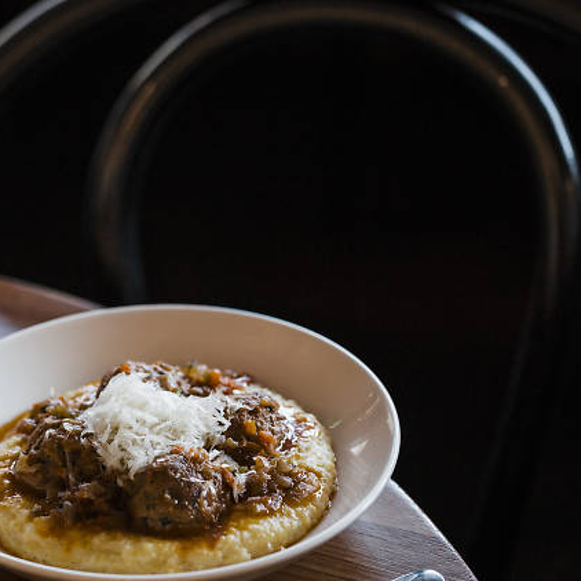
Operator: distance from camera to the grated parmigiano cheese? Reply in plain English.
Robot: The grated parmigiano cheese is at a depth of 61.8 centimeters.
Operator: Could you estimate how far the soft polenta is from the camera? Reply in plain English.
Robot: The estimated depth of the soft polenta from the camera is 59.9 centimeters.
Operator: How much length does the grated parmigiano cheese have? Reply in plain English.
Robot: Tip to tip, the grated parmigiano cheese measures about 5.3 centimeters.
